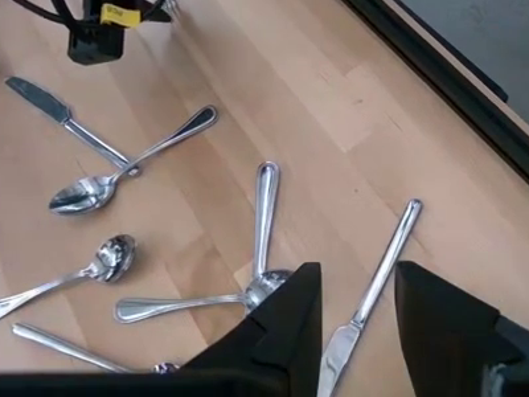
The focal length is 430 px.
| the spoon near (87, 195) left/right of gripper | left |
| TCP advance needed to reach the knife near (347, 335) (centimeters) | 18.5 |
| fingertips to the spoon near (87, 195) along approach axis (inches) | 11.3 |
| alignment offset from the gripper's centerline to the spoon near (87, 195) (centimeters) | left: 22.7, then down: 7.2 |
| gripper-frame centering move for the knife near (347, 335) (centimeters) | right: 1.2, then down: 15.2 |
